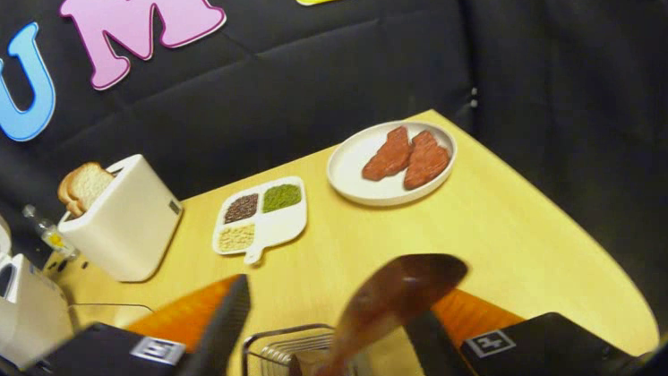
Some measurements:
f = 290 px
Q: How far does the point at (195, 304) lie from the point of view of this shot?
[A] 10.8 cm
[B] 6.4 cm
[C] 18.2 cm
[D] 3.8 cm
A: A
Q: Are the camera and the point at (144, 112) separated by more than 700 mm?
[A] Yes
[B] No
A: B
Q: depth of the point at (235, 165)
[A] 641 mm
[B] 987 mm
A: A
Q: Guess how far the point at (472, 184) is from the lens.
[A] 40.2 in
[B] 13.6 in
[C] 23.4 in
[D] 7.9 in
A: B
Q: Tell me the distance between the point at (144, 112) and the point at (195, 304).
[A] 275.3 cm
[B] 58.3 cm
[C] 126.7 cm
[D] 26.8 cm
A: B
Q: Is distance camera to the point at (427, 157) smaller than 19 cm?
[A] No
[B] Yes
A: A
